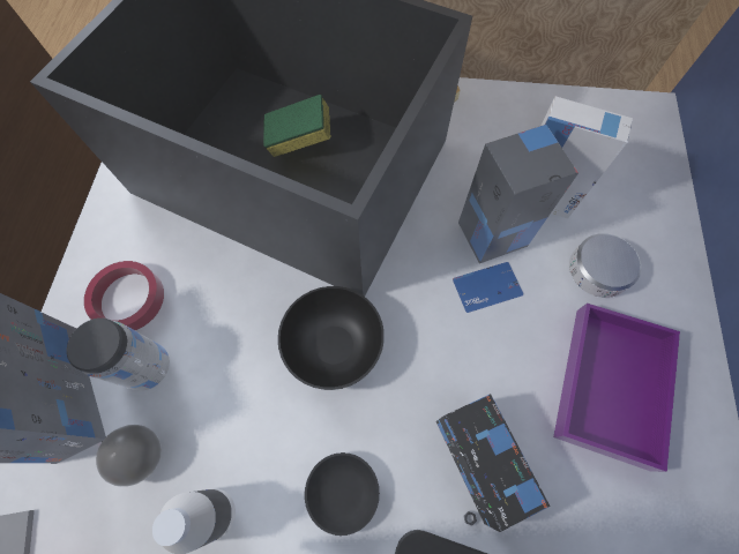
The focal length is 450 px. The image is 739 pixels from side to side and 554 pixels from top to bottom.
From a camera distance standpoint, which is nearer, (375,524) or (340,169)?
(375,524)

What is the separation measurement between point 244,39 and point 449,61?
38.0 centimetres

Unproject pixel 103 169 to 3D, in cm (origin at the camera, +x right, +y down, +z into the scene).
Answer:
(-42.0, -17.0, 71.6)

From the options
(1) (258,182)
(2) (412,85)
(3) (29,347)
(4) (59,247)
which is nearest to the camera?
(1) (258,182)

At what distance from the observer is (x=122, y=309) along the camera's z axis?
24.63 inches

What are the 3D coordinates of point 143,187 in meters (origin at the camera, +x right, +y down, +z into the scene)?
(-0.319, -0.126, 0.641)

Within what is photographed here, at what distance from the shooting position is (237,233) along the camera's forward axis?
62.9cm

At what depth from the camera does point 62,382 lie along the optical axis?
1.727 ft

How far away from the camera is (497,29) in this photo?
81.3 centimetres

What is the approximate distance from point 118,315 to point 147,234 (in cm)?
12.6

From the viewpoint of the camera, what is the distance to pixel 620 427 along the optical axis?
1.826 feet

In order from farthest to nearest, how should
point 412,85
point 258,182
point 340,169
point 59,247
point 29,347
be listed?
point 59,247 → point 340,169 → point 412,85 → point 29,347 → point 258,182

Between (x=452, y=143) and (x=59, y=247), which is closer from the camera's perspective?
(x=452, y=143)

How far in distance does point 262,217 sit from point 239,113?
312 mm

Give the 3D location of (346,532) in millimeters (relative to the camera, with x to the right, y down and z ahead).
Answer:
(-25, 282, 501)

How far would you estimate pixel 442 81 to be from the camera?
1.711ft

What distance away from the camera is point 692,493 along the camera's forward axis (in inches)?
20.90

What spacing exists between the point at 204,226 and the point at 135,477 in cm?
34.1

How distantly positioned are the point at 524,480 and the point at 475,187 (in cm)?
34.1

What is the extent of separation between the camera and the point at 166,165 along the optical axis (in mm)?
527

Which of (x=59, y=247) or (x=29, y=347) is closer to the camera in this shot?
(x=29, y=347)

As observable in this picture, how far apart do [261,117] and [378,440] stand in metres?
0.537

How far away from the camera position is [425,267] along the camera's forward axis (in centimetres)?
64.5
